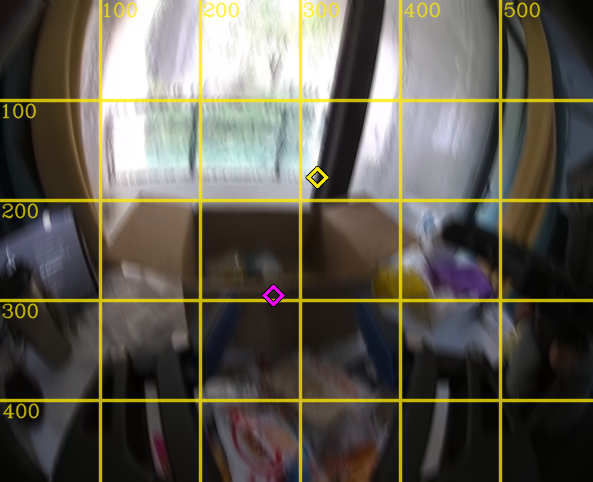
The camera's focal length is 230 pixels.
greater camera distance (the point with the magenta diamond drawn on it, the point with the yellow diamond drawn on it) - the point with the yellow diamond drawn on it
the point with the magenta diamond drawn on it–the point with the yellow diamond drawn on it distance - 39 cm
